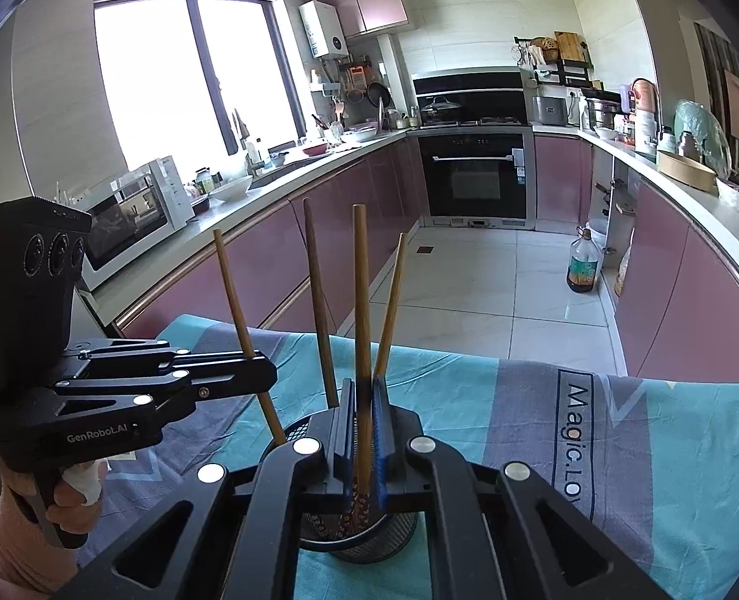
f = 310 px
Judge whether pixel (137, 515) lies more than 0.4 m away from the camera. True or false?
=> false
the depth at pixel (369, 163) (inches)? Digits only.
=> 62.6
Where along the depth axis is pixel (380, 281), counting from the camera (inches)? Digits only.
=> 71.6
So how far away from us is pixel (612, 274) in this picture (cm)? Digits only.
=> 122.0
